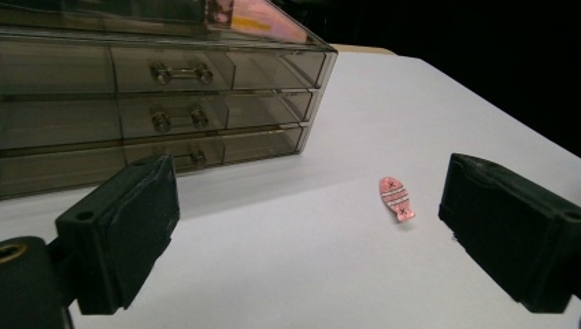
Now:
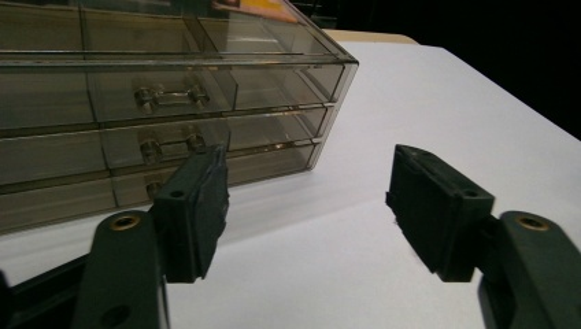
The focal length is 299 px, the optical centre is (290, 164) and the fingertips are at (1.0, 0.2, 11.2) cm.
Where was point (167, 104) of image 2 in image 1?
[178, 77]
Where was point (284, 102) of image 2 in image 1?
[275, 85]
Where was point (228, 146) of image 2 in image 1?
[226, 123]
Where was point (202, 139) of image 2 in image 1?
[204, 114]
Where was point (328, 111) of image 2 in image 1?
[313, 96]
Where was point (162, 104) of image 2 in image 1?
[174, 77]
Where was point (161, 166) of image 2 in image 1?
[167, 138]
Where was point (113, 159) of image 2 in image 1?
[127, 129]
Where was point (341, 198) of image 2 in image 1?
[329, 176]
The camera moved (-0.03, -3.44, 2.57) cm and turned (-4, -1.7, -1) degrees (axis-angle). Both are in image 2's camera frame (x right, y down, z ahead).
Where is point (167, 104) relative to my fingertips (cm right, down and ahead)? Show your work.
Match in image 1: (178, 77)
Lens distortion: small
Corrected for the turn = (178, 77) rotated by (4, 1.7, 1) degrees = (187, 53)
Disparity in y = 53 - 104 = -51 px
Pixels from centre = 53 - 164 = -111 px
Depth = (focal length · move down - pixels from centre · move ahead) / disparity = (299 · (-3.44) - (-111) · 2.57) / (-51) = (-1028.56 - (-285.27)) / (-51) = -743.29 / (-51) = 14.6 cm
Right of the camera = (x - centre x) · depth / focal length = (167 - 290) · 14.6 / 299 = -6.0 cm
Down from the camera = (y - centre y) · depth / focal length = (104 - 164) · 14.6 / 299 = -2.9 cm
Offset = (right, down, depth) - fingertips = (-6.0, -2.9, 14.6) - (1.0, 0.2, 11.2) = (-7.0, -3.1, 3.4) cm
Between the fingers? no
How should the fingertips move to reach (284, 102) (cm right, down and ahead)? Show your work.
Match in image 1: (275, 85)
Lens distortion: small
Corrected for the turn = (275, 85) rotated by (4, 1.7, 1) degrees = (285, 62)
Disparity in y = 62 - 102 = -40 px
Pixels from centre = 62 - 164 = -102 px
Depth = (focal length · move down - pixels from centre · move ahead) / disparity = (299 · (-3.44) - (-102) · 2.57) / (-40) = (-1028.56 - (-262.14)) / (-40) = -766.42 / (-40) = 19.2 cm
Right of the camera = (x - centre x) · depth / focal length = (284 - 290) · 19.2 / 299 = -0.4 cm
Down from the camera = (y - centre y) · depth / focal length = (102 - 164) · 19.2 / 299 = -4.0 cm
Offset = (right, down, depth) - fingertips = (-0.4, -4.0, 19.2) - (1.0, 0.2, 11.2) = (-1.4, -4.2, 8.0) cm
Between the fingers? no
